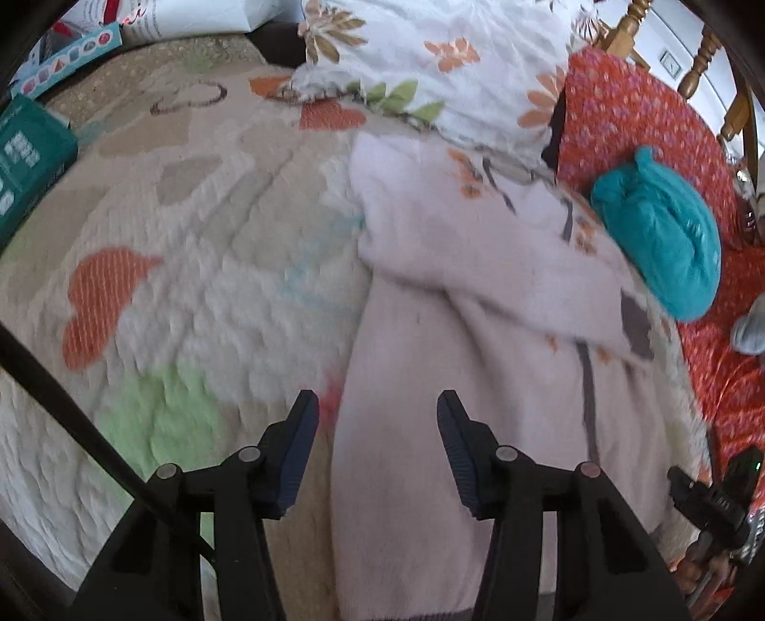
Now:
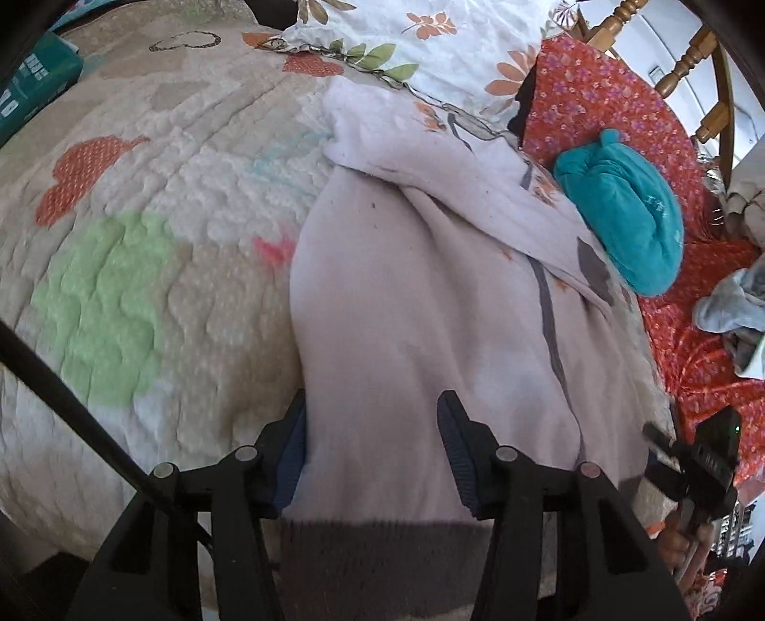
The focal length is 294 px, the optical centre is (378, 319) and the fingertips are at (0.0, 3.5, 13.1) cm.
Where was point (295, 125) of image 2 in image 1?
[322, 211]
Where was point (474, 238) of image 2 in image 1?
[521, 336]
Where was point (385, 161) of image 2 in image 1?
[427, 262]
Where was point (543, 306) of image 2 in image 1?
[586, 392]
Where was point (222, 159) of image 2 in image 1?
[249, 276]
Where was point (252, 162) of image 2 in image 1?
[282, 276]
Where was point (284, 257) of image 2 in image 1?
[333, 409]
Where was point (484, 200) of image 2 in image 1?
[530, 285]
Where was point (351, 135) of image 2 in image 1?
[386, 227]
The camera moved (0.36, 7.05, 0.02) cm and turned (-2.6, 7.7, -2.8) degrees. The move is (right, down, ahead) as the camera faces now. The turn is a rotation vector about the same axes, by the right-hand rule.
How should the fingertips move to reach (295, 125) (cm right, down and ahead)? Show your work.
Match in image 1: (322, 211)
Lens distortion: too large to triangulate
Depth by eye ≈ 20.6 cm
Right of the camera ≈ -7.2 cm
Down from the camera ≈ -16.7 cm
From the fingertips = (right, down, depth) − fingertips = (-7.2, -16.7, 20.6) − (0.0, 3.5, 13.1) = (-7.2, -20.2, 7.5) cm
Would the fingertips close on that exact spot? no
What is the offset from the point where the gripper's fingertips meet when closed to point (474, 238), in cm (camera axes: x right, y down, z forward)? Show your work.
Match in image 1: (521, 336)
Lens distortion: too large to triangulate
Depth by eye ≈ 21.4 cm
Right of the camera ≈ 7.5 cm
Down from the camera ≈ -6.3 cm
From the fingertips = (right, down, depth) − fingertips = (7.5, -6.3, 21.4) − (0.0, 3.5, 13.1) = (7.5, -9.8, 8.3) cm
Would the fingertips close on that exact spot? no
